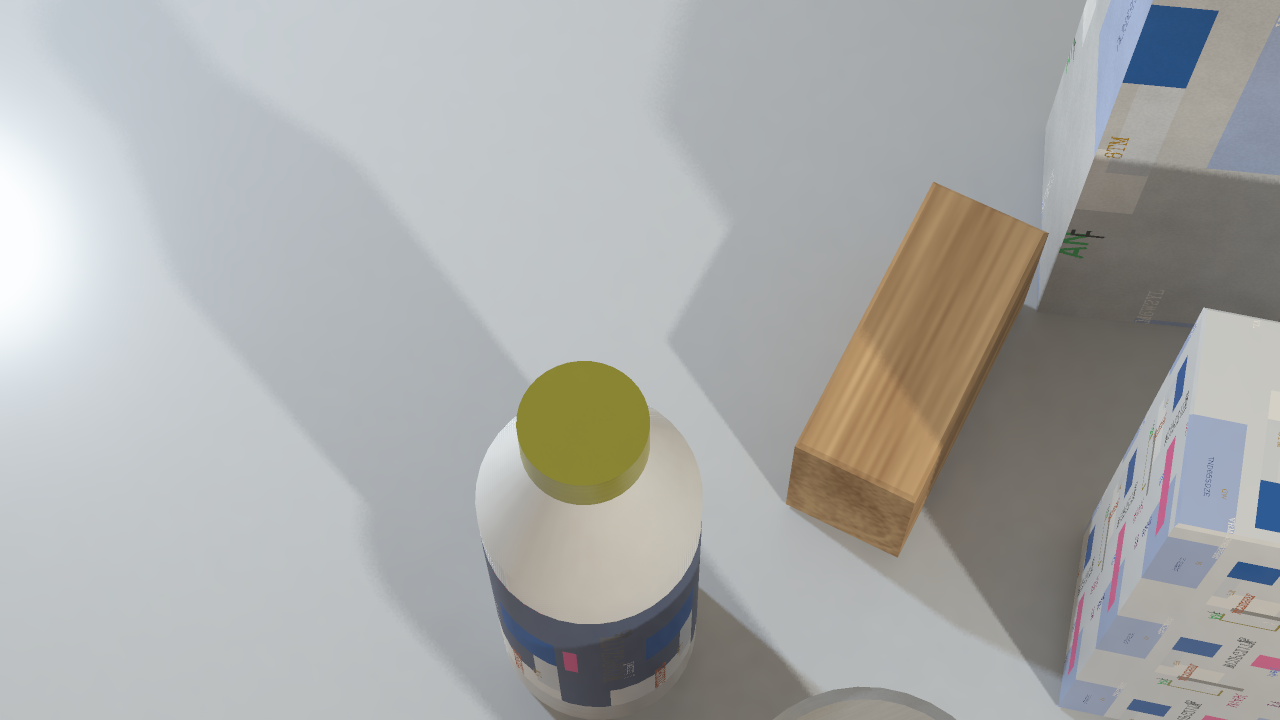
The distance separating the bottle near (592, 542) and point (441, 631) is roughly 0.14 m.
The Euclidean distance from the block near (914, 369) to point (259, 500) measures 0.20 m.
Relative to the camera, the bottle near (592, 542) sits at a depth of 0.53 m.
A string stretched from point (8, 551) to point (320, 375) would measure 0.10 m.
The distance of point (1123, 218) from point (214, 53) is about 0.29 m.
